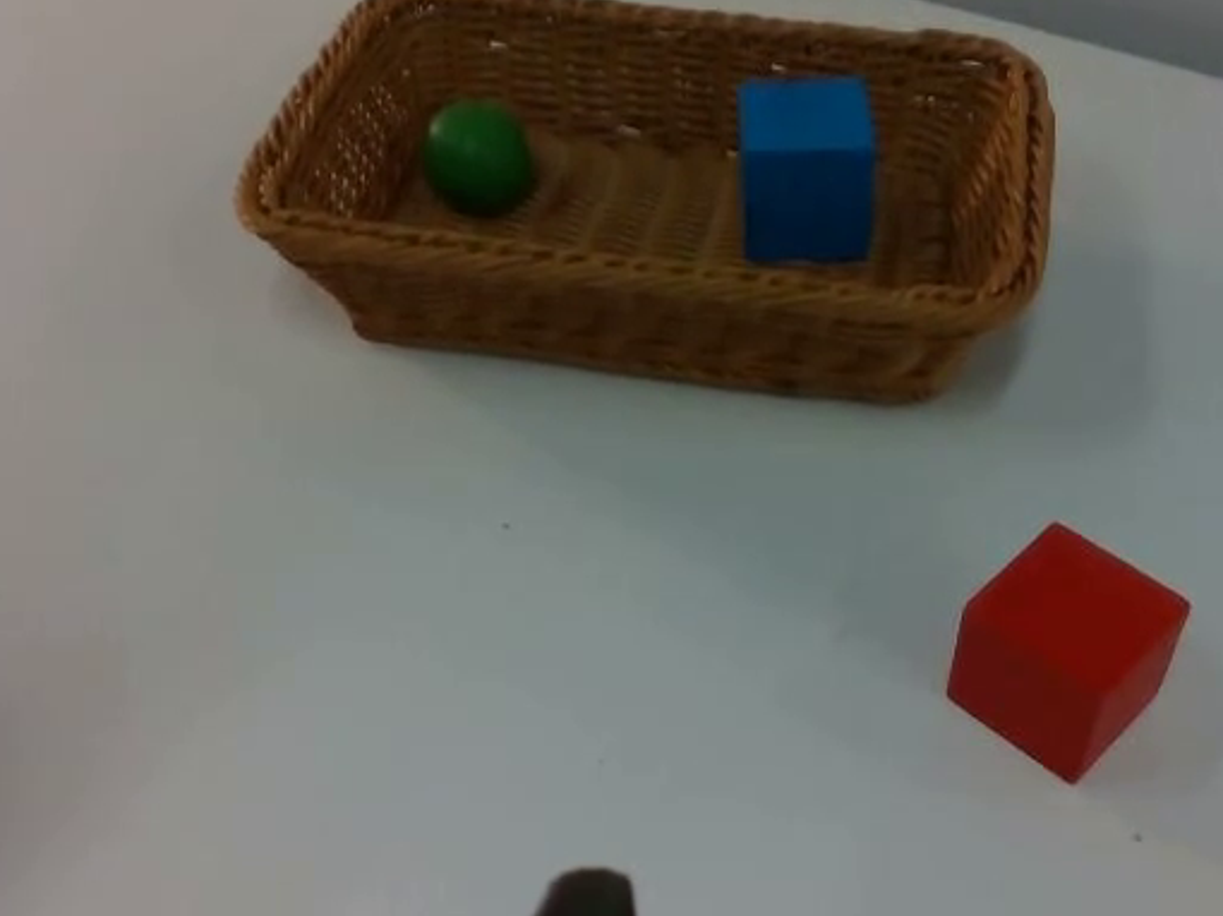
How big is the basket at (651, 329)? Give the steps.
Physical size ~ 29.5 cm
Opposite edges: (254, 148), (1046, 231)
Size in pixels = sqrt((1046 - 254)**2 + (231 - 148)**2) = 796 px
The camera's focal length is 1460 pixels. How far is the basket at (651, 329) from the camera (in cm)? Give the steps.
Depth = focal length * physical size / size in pixels = 1460 * 29.5 / 796 = 54.1 cm
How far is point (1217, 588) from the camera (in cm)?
50.2
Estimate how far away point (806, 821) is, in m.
0.443
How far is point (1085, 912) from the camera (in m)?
0.425
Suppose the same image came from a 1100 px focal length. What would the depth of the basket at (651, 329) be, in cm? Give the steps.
Depth = focal length * physical size / size in pixels = 1100 * 29.5 / 796 = 40.8 cm
